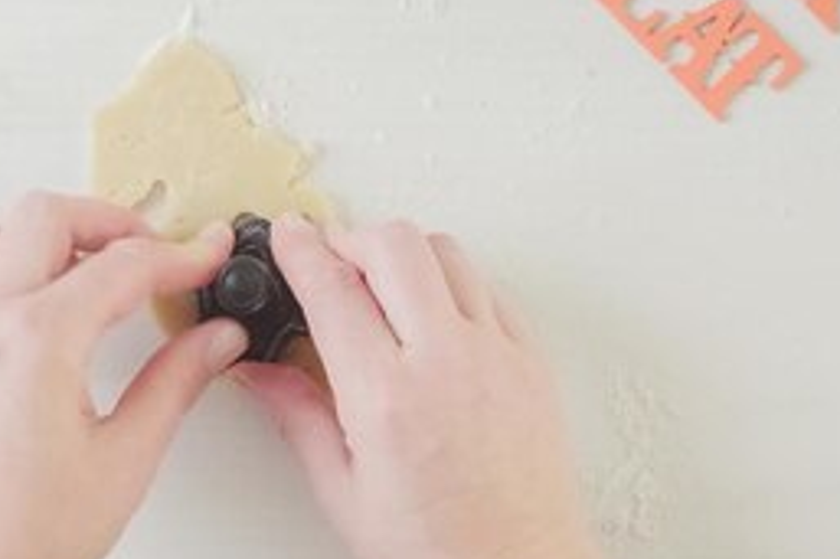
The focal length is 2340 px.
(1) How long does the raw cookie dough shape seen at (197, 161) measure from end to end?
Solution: 12.3cm.
